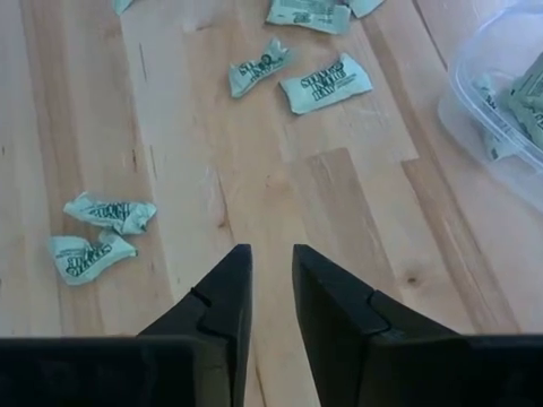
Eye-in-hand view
| the spot at (399,232) distance from viewpoint | 9 inches. |
| the spot at (140,113) depth estimate | 10 inches. |
| the spot at (373,103) range from camera | 10 inches. |
